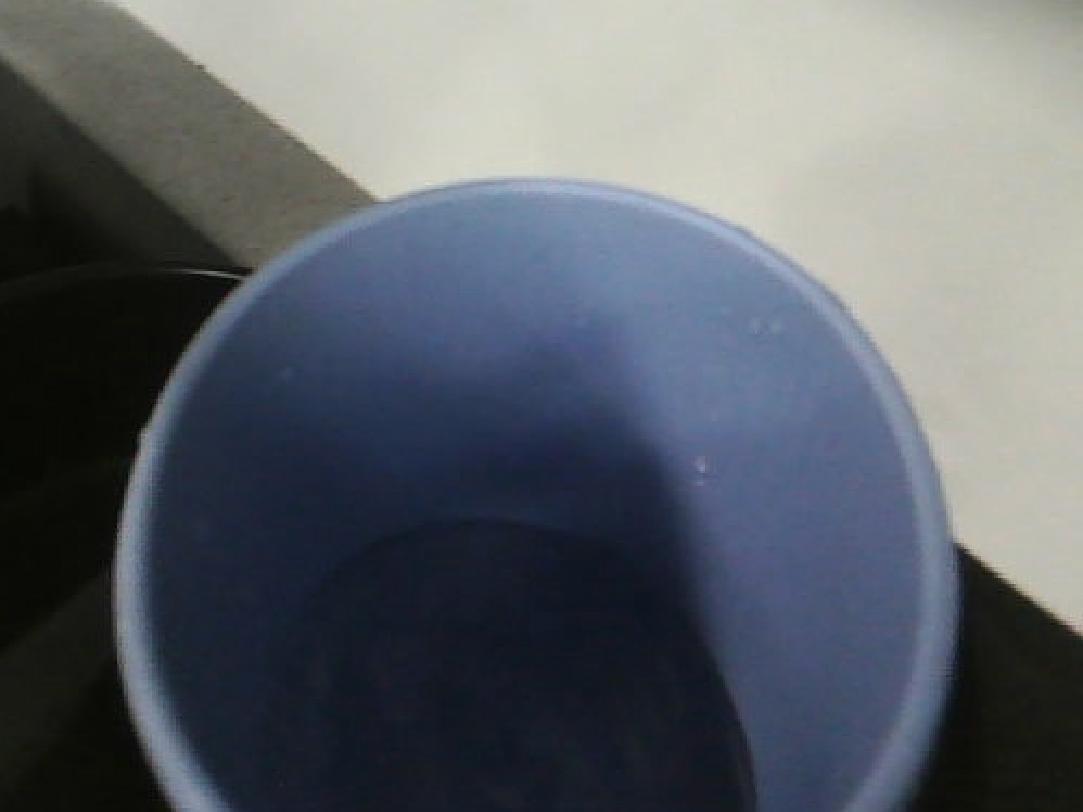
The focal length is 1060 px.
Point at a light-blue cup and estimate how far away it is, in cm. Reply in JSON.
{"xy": [552, 361], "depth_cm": 13.4}
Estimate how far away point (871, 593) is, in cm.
10.3
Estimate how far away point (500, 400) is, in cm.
13.8
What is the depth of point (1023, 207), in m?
0.35
